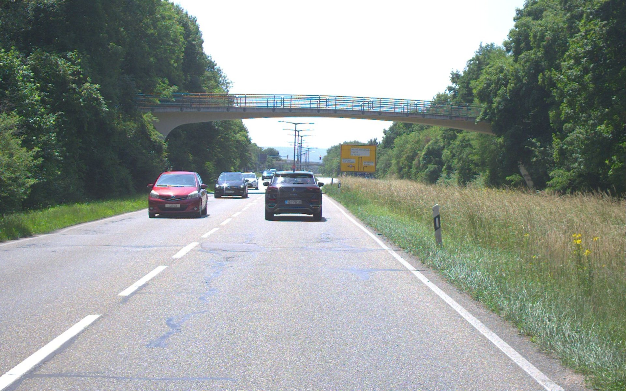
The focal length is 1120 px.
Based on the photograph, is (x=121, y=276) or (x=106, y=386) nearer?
(x=106, y=386)

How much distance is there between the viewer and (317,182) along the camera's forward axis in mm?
33291

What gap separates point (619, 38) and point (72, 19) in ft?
81.2

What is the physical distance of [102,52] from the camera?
5337 centimetres

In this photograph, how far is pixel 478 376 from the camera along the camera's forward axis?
8359mm

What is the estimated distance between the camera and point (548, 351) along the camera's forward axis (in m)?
9.30

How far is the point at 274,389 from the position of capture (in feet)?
25.4

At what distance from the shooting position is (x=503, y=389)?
25.9ft

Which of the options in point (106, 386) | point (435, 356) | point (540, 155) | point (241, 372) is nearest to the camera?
point (106, 386)

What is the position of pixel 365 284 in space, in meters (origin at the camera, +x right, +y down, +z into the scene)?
(0.73, 1.24, 14.96)

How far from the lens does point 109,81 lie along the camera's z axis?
170 ft

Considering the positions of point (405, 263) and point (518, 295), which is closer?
point (518, 295)

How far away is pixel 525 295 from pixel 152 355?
537cm

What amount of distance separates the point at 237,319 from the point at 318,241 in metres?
12.4

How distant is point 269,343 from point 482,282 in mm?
5005

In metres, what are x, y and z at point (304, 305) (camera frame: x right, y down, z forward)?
(-0.07, 1.27, 12.47)

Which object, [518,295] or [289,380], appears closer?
[289,380]

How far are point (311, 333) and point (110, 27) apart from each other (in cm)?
4523

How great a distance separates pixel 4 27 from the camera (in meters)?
48.1

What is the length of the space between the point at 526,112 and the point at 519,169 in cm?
560

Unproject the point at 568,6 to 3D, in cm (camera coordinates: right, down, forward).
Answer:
(1627, -1163, 7064)

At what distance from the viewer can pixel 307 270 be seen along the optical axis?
55.3 ft

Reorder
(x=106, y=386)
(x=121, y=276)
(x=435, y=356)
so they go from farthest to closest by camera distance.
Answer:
(x=121, y=276), (x=435, y=356), (x=106, y=386)
